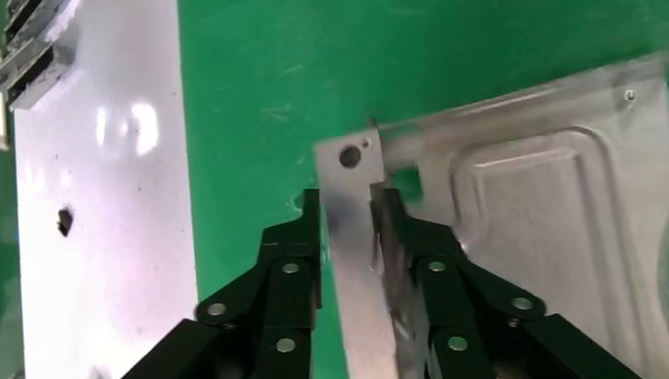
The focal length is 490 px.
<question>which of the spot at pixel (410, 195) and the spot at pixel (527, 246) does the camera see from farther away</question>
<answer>the spot at pixel (410, 195)</answer>
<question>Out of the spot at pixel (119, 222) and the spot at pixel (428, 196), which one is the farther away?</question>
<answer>the spot at pixel (119, 222)</answer>
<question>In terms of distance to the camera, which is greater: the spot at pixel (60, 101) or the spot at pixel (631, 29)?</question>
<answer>the spot at pixel (60, 101)</answer>
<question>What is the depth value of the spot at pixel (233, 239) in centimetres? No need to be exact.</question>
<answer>24 cm</answer>
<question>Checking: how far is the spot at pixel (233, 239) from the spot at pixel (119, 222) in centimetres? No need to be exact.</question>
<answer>33 cm</answer>
